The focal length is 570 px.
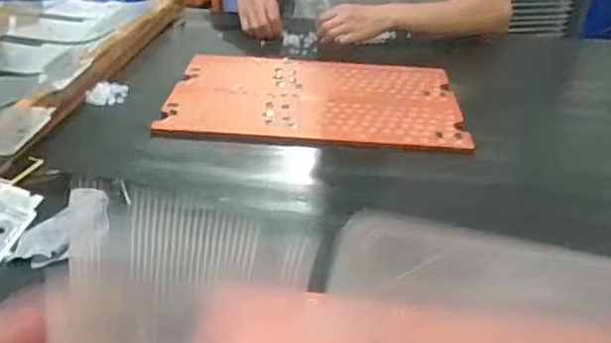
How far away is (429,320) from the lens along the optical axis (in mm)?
473

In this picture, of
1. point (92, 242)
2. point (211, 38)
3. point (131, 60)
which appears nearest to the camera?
point (92, 242)

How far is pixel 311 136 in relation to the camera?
0.769 metres

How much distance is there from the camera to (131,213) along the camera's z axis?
0.609 m

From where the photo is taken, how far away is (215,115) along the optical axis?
79.8cm

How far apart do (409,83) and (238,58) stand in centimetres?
28.5

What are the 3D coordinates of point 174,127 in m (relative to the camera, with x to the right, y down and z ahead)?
(-0.178, -0.060, 0.772)

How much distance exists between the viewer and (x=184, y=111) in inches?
31.51

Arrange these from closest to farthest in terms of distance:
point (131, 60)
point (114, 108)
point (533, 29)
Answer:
point (114, 108) → point (131, 60) → point (533, 29)

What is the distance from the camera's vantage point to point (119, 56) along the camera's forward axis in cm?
95.3

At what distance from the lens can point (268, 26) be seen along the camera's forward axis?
1073 mm

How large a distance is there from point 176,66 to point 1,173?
363 mm

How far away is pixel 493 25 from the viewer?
1123 millimetres

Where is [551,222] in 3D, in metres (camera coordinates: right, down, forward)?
(1.068, 0.221, 2.463)

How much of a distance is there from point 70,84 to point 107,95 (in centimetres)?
5.3

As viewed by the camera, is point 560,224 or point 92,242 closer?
point 92,242

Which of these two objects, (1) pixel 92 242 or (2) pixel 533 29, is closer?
(1) pixel 92 242

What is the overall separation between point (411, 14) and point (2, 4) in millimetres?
903

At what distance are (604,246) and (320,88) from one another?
1.723 m

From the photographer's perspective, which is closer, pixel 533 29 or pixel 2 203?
pixel 2 203

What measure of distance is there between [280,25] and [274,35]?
0.022 meters

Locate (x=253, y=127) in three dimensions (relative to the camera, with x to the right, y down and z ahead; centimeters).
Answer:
(-7.2, -6.1, 78.3)

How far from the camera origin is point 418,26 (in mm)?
1068
